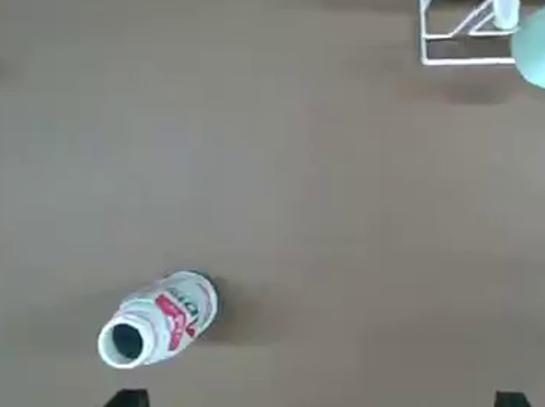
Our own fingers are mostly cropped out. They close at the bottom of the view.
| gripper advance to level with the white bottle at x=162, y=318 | 28.8 centimetres. |
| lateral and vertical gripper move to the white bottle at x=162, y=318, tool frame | Left by 14.8 centimetres, down by 7.1 centimetres. |
